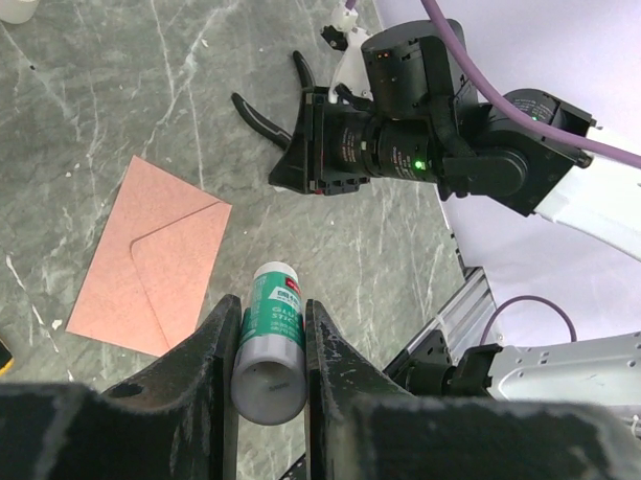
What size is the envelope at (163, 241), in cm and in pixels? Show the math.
Physical span ≈ 16.2 cm
Opposite edges: (123, 346), (186, 183)
Apparent span = √((186 - 123)² + (346 - 183)²) = 175 px
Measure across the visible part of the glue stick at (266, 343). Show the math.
Physical span ≈ 1.4 cm
Opposite edges: (241, 343), (303, 343)
Apparent span = 303 - 241 = 62 px
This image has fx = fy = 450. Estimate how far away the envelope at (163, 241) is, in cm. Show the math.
Depth = focal length × physical span / apparent span = 450 × 16.2 / 175 = 41.7 cm
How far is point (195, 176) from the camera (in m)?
0.450
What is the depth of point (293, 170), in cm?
47.5
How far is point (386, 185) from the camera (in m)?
0.658
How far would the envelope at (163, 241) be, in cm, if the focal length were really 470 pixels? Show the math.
Depth = focal length × physical span / apparent span = 470 × 16.2 / 175 = 43.5 cm
